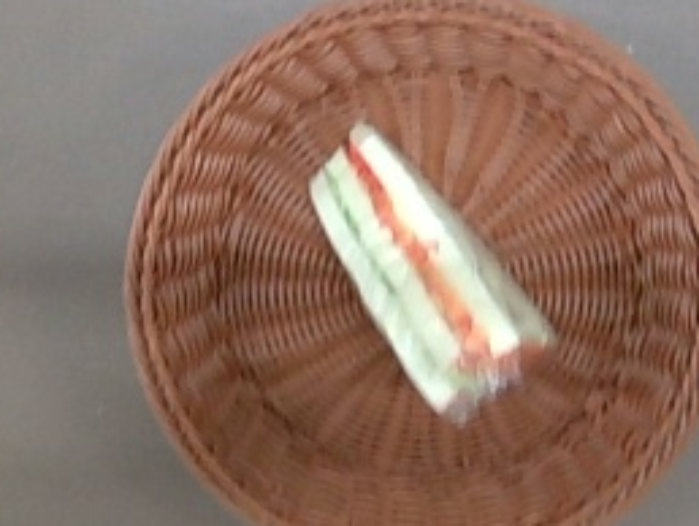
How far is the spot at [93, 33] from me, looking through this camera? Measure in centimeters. 55.1 cm
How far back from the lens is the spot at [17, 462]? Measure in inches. 23.5 in
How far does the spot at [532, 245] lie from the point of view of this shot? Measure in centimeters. 53.6 cm
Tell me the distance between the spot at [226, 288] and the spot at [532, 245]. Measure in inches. 6.4 in
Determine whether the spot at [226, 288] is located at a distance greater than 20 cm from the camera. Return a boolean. True
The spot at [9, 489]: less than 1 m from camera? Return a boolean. True
